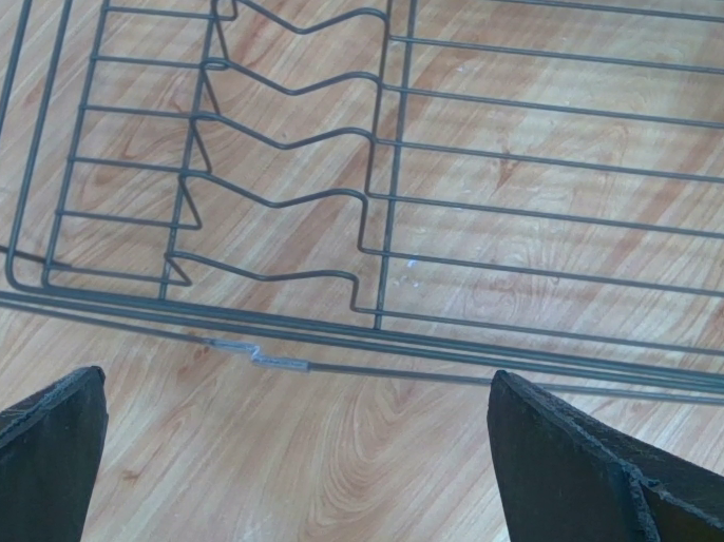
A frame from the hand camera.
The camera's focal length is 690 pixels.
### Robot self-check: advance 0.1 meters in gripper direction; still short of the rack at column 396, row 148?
yes

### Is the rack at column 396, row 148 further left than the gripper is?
no

